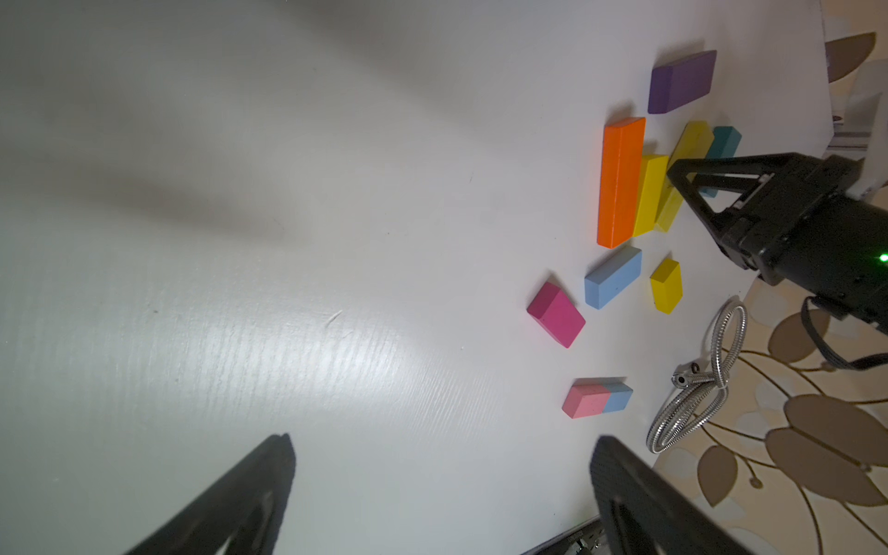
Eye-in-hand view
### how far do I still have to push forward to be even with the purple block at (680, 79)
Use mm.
203mm ahead.

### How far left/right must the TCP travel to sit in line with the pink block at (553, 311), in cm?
About 9cm to the right, I think.

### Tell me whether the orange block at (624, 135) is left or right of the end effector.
Right for the orange block at (624, 135).

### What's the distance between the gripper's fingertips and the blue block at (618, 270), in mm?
About 242mm from the blue block at (618, 270).

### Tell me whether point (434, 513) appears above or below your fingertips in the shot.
In the shot, point (434, 513) is below the fingertips.

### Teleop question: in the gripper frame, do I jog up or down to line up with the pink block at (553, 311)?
Go down.

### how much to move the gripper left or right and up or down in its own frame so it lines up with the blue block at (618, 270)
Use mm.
Go 155mm to the right and 31mm down.

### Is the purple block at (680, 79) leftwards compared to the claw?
No

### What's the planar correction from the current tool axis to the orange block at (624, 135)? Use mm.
It's 128mm to the right and 72mm up.

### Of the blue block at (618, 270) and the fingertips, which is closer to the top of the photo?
The blue block at (618, 270) is nearer the top of the photo than the fingertips.

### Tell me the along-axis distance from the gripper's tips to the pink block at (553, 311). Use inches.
Around 6in to go.

